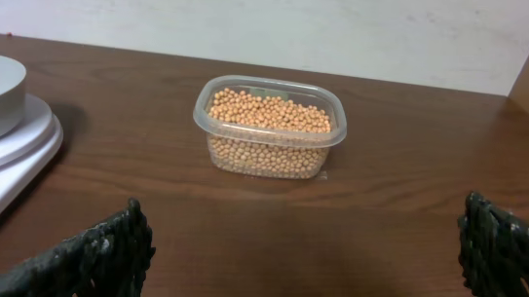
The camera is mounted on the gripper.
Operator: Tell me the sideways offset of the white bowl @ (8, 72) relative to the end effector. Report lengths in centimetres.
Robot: Left: 28.3 centimetres.
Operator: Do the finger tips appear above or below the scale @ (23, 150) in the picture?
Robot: Below.
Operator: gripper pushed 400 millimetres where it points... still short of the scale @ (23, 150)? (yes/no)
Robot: No.
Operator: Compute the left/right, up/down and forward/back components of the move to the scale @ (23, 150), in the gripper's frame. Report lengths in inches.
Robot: Left: 9.8 inches, down: 2.8 inches, forward: 6.7 inches.
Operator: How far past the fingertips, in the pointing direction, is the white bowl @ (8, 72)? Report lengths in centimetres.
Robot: 22.1 centimetres.
